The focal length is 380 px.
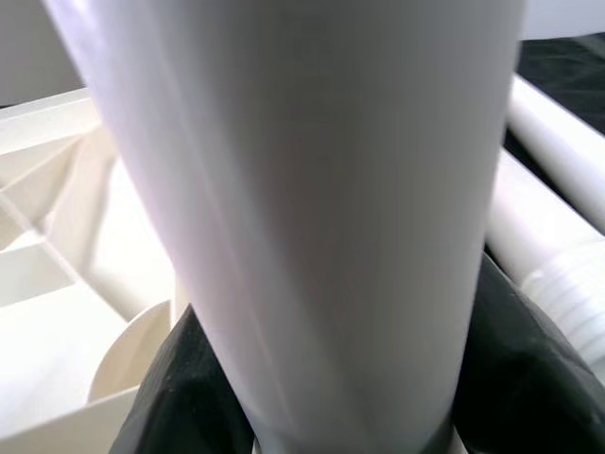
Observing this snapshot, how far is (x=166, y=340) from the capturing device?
7.1 centimetres

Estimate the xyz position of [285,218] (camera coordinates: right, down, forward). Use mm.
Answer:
(-2, 0, 49)

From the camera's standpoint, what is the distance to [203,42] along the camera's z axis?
0.130 feet

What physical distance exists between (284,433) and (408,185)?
4.4cm

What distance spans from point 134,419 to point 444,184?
0.06 m

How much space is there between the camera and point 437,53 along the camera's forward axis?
0.04 meters

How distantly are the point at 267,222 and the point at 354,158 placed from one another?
1.4 centimetres

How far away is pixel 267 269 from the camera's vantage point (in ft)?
0.17

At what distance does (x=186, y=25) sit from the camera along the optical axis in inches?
1.54

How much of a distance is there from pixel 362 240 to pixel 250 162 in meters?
0.02

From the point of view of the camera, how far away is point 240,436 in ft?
0.21

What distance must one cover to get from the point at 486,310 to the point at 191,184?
50 millimetres

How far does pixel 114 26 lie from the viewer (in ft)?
0.13

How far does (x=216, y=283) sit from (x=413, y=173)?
0.03 meters

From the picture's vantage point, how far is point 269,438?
2.47 inches

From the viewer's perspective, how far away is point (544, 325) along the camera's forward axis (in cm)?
6.2

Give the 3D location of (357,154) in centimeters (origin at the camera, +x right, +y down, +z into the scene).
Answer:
(0.6, -0.8, 4.5)

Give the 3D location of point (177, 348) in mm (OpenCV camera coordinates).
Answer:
(-21, 22, 65)
